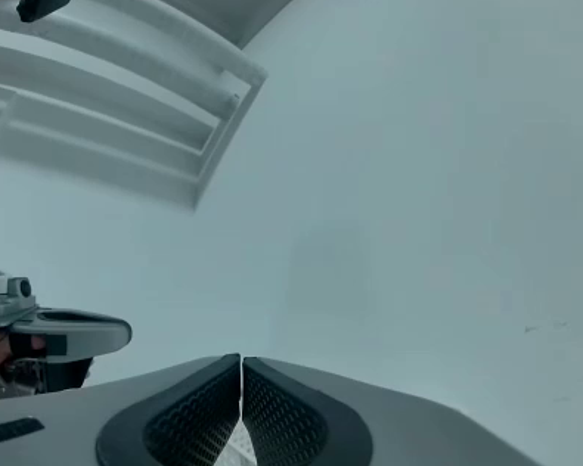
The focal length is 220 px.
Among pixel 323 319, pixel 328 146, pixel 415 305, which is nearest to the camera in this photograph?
pixel 415 305

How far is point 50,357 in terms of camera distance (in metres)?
0.097

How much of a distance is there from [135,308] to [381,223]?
0.860m

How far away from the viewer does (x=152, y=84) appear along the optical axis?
82.4 cm

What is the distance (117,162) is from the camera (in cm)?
76.0

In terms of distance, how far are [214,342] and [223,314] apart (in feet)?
0.358

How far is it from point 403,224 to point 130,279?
0.890m

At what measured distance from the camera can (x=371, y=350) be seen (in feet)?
1.180

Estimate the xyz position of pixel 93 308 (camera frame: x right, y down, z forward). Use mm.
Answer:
(-690, 273, 570)

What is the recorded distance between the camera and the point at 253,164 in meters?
0.748

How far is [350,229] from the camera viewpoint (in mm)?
449

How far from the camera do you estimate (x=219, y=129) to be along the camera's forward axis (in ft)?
3.392

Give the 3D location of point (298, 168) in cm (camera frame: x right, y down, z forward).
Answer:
(2.2, -17.0, 58.8)

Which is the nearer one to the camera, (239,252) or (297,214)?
(297,214)

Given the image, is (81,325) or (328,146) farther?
(328,146)

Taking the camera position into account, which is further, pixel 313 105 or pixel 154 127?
pixel 154 127

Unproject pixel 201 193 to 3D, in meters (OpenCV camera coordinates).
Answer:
(-0.424, -0.192, 0.998)

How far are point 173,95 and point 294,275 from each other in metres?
1.024

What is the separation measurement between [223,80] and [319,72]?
0.810m

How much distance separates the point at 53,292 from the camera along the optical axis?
47.3 cm

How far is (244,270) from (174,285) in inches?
16.29

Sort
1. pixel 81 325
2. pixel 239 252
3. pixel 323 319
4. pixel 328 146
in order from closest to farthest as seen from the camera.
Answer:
pixel 81 325
pixel 323 319
pixel 328 146
pixel 239 252

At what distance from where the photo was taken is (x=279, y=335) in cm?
50.0
